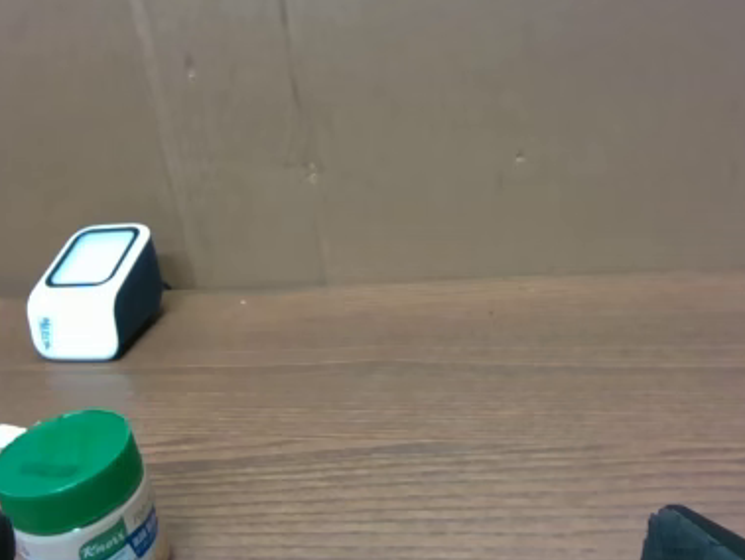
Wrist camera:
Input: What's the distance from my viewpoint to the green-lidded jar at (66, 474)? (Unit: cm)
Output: 29.0
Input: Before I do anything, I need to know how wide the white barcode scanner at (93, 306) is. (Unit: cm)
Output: 11.5
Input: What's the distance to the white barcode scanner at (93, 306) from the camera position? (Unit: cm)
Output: 55.6
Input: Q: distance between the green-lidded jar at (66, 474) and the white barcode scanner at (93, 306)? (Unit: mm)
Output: 290
